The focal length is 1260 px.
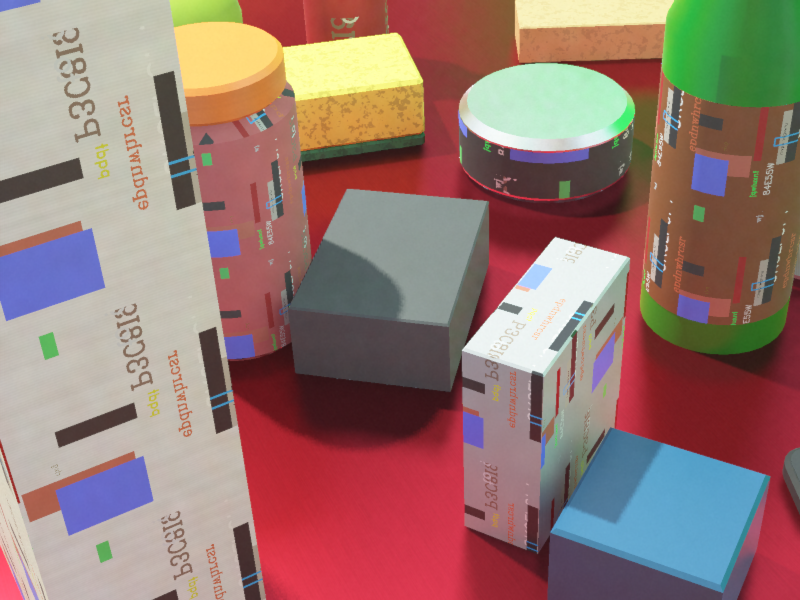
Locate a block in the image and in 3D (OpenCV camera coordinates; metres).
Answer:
[656, 525], at (0.078, 0.069, 0.385)

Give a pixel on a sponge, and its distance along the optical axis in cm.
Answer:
(355, 96), 62.3 cm

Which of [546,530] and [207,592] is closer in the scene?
[207,592]

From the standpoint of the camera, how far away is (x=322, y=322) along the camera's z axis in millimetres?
487

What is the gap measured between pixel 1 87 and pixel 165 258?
0.05m

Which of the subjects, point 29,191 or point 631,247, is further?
point 631,247

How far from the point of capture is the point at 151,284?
256mm

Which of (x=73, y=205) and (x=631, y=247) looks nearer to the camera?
(x=73, y=205)

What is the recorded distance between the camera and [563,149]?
1.897ft

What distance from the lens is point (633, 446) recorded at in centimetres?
41.3

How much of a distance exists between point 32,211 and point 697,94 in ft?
0.92

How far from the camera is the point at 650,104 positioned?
67.3cm

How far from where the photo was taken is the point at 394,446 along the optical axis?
0.47 m

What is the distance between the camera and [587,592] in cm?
39.4

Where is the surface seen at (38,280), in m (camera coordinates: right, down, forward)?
(-0.069, -0.004, 0.242)

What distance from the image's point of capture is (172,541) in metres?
0.30

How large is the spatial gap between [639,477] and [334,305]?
0.14 meters

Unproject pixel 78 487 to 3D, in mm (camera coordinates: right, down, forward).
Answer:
(-70, 41, 273)

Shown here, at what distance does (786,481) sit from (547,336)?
117 mm
